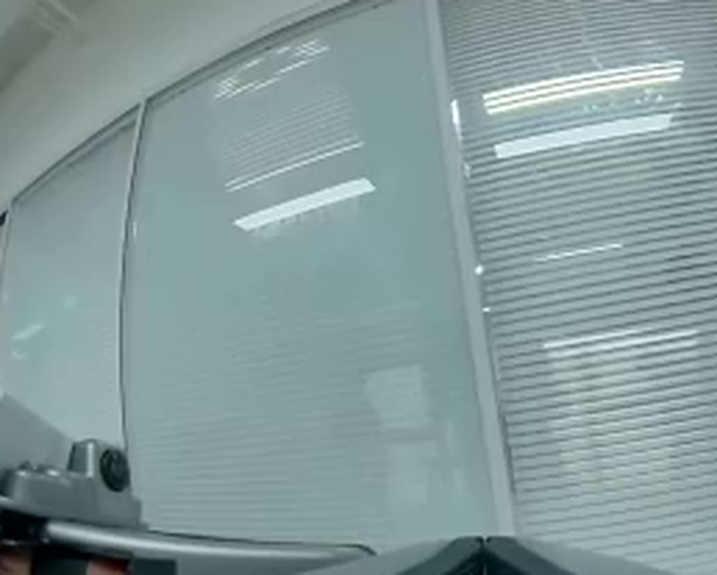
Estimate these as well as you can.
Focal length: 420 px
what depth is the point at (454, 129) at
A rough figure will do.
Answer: 89 cm
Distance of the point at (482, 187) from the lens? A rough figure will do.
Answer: 83 cm
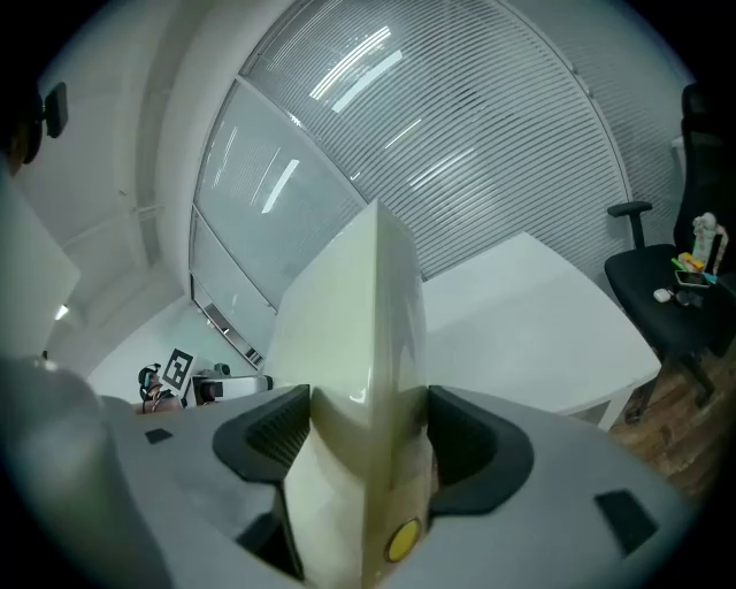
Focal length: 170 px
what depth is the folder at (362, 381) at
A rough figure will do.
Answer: 9 cm
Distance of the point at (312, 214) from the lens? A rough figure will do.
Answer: 75 cm
